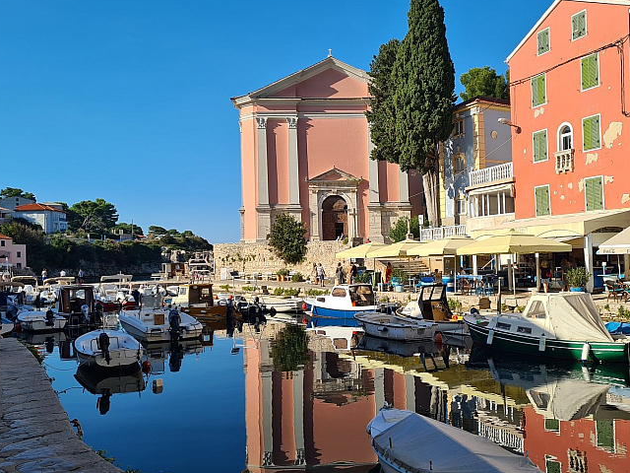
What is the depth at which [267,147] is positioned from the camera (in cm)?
5080

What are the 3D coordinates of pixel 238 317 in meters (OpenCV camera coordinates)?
(-3.85, 4.12, 32.88)

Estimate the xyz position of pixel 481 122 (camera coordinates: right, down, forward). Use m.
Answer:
(10.22, -6.97, 38.70)

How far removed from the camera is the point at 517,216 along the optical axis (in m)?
31.2

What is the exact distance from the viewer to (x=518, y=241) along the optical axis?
74.1ft

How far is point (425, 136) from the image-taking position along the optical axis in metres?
37.9

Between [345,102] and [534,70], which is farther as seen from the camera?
[345,102]

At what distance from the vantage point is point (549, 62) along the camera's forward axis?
96.1ft

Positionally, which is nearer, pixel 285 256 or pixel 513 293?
pixel 513 293

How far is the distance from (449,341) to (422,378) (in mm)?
5937

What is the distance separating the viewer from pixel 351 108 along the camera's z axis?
2055 inches

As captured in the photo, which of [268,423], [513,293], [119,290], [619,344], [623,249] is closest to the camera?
[268,423]

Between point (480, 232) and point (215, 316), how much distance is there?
567 inches

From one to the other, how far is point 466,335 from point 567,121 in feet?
40.3

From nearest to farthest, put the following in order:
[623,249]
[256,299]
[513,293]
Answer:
[623,249], [513,293], [256,299]

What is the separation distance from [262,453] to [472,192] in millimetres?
26737

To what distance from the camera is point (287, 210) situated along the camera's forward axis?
50.2m

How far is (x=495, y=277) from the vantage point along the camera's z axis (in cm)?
2727

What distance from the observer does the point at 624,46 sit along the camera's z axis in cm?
2549

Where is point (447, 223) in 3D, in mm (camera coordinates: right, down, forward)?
(8846, -891, 42336)

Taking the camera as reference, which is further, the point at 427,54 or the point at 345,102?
the point at 345,102

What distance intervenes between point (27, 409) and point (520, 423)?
848 centimetres

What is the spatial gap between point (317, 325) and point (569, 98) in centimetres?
1548
